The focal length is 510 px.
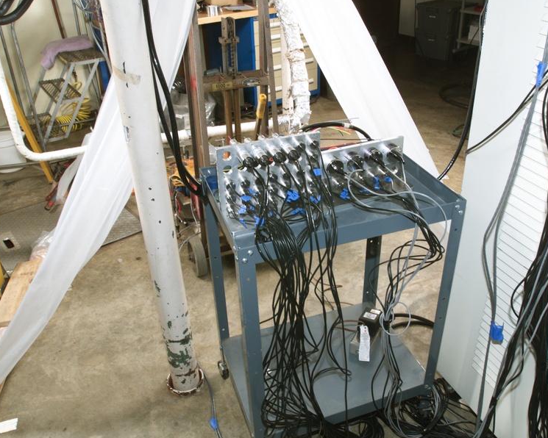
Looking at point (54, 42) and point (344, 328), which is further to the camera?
point (54, 42)

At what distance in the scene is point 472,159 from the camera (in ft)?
5.24

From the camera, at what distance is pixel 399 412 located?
1.87m

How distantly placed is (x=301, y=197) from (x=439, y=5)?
15.9 ft

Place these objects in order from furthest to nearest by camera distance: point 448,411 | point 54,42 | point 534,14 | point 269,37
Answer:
point 54,42 > point 269,37 > point 448,411 > point 534,14

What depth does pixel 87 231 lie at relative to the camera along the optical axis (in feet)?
5.89

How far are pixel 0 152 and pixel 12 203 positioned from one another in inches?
17.7

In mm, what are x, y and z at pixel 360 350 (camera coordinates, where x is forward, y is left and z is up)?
(1865, -318, -481)

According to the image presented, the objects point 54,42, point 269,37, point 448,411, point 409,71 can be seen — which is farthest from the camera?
point 409,71

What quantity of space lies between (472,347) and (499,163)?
26.6 inches

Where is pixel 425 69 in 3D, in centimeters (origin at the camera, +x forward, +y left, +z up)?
(550, -164, 162)

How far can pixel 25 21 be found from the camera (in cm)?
396

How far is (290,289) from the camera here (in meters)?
1.41

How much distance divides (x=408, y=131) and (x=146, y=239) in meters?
1.08

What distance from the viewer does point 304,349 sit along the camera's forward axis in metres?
1.84

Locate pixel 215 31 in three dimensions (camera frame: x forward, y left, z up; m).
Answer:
(4.23, 0.48, 1.55)

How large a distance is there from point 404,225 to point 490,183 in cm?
35

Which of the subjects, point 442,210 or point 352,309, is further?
point 352,309

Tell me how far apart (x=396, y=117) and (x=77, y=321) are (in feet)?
5.52

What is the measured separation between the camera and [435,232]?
229 cm

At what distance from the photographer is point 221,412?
1.92 m

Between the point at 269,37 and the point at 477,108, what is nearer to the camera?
the point at 477,108

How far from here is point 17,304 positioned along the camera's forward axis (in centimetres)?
239
